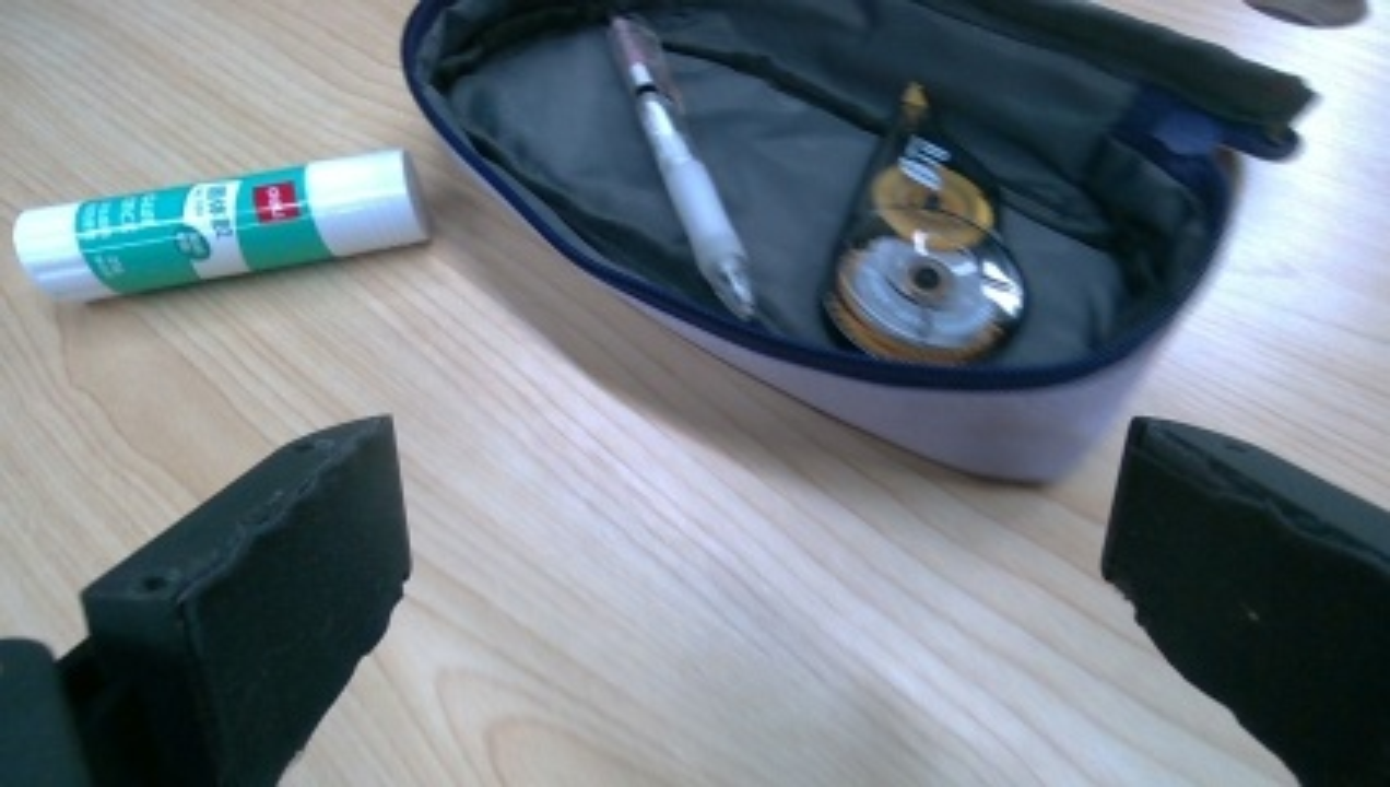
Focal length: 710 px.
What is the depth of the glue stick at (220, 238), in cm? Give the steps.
Physical size ≈ 2.4 cm
Endpoints: (211, 182), (226, 276)
Apparent size = √((226 − 211)² + (276 − 182)²) = 95 px
Depth = focal length × physical size / apparent size = 710 × 2.4 / 95 = 17.9 cm
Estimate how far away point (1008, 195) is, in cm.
20.5
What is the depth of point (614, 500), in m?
0.163
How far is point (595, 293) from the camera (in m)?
0.196
